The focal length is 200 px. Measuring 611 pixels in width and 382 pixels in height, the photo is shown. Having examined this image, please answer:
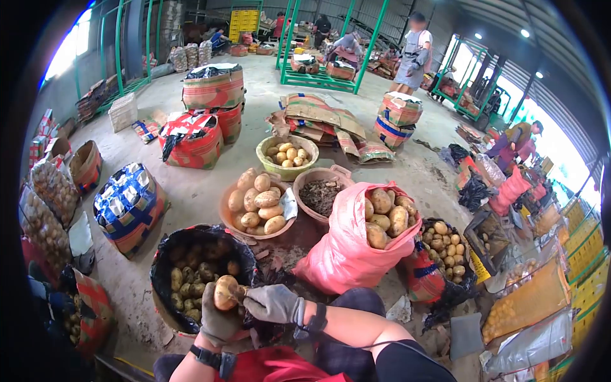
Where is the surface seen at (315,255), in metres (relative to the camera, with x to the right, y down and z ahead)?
(0.041, 0.285, 0.841)

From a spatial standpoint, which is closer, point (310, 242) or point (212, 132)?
point (310, 242)

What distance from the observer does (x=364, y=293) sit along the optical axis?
16.94 inches

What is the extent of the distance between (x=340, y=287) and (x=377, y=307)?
12.21 inches

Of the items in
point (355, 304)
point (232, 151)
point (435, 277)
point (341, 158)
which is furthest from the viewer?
point (341, 158)

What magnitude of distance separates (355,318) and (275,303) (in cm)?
17.5

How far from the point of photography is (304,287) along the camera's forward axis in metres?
0.821

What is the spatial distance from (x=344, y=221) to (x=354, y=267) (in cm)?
21.0

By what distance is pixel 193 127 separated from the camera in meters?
1.089

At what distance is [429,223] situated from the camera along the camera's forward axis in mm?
967

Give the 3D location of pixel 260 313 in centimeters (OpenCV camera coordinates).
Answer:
(-9.6, 24.5, 33.4)

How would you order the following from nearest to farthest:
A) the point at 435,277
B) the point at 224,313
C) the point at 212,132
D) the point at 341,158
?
the point at 224,313, the point at 435,277, the point at 212,132, the point at 341,158

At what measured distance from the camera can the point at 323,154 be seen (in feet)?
5.258

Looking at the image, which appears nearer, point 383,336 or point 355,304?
point 383,336

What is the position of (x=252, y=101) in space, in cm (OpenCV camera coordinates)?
(-62.8, -105.0, 206.7)

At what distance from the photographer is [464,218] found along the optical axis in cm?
137.2

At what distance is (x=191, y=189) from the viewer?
1153 mm

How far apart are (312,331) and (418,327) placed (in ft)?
2.832

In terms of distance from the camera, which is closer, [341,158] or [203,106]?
[203,106]

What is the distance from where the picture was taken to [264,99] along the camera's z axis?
212.3 centimetres

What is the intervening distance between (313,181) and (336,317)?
0.900 meters

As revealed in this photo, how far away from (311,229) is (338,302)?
601 millimetres

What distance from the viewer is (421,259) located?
0.803 meters
